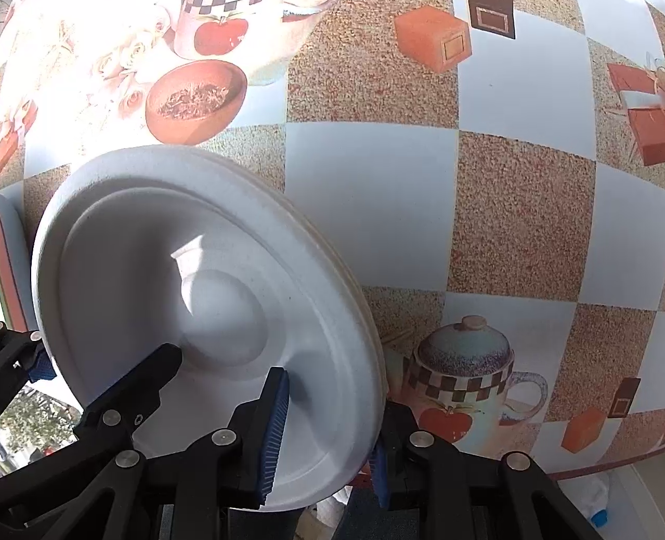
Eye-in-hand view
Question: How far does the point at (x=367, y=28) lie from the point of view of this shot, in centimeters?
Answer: about 10.8 centimeters

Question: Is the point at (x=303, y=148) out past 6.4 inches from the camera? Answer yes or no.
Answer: no

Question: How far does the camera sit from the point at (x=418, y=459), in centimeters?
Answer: about 6.7 centimeters

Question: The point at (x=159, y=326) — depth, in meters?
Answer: about 0.125 meters

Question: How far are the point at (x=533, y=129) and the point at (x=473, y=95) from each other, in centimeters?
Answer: about 3.0 centimeters

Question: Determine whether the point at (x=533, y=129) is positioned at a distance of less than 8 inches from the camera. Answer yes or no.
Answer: yes

